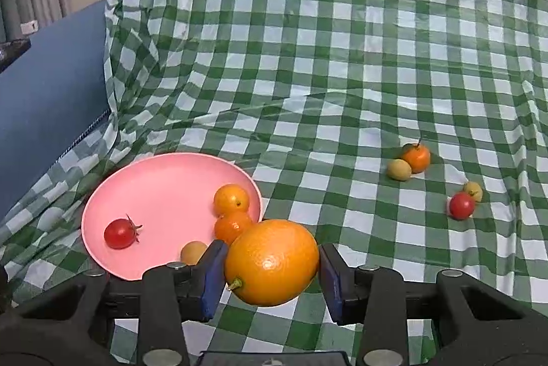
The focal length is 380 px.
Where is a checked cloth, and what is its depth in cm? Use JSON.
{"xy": [301, 19], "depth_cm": 65.4}
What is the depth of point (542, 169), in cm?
45.0
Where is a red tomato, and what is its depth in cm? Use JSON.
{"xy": [123, 232], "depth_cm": 35.5}
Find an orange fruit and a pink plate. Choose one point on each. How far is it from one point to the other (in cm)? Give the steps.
Orange fruit: at (270, 264), depth ≈ 11.8 cm
Pink plate: at (165, 194), depth ≈ 43.0 cm
Difference in the image plane ≈ 12.8 cm
Depth difference = 43.0 − 11.8 = 31.2 cm
Total distance = √(difference in the image plane² + depth difference²) = √(12.8² + 31.2²) = 33.7 cm
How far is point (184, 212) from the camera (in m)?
0.409
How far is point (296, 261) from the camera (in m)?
0.121
